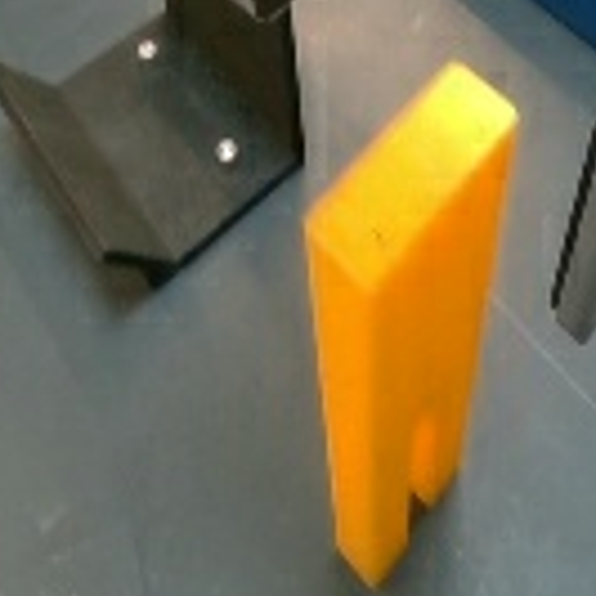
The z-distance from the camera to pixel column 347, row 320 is 15.5 cm.
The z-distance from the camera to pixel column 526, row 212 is 33.1 cm.
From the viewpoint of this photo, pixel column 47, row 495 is 29.7 cm away.
